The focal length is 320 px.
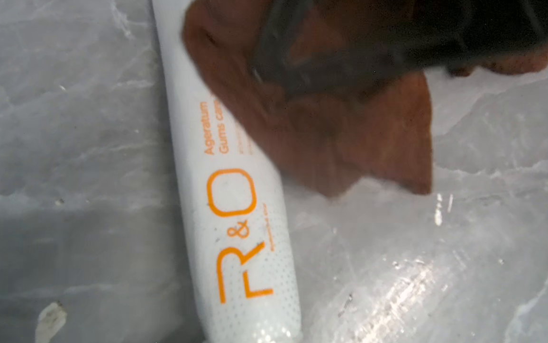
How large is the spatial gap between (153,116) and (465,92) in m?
0.137

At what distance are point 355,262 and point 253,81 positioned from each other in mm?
73

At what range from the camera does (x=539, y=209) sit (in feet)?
0.453

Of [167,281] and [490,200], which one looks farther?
[490,200]

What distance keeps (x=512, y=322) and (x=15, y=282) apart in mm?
182

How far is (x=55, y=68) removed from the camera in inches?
4.91

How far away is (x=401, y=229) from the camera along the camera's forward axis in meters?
0.126

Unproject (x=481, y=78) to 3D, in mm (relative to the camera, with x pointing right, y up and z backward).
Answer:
(96, 40, -152)

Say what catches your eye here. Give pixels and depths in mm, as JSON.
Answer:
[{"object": "white toothpaste tube", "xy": [244, 248], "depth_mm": 96}, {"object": "cloth", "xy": [343, 126], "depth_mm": 118}]

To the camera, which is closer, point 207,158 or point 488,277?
point 207,158

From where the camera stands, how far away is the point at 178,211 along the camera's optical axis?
11.6 cm

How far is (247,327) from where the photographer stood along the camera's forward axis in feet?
0.288

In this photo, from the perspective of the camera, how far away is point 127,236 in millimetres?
111

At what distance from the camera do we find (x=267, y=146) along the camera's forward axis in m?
0.112

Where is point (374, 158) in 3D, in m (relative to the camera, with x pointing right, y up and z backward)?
(0.039, 0.005, -0.126)

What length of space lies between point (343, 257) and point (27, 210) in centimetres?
11.5

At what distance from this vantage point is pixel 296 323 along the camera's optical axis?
0.094 m
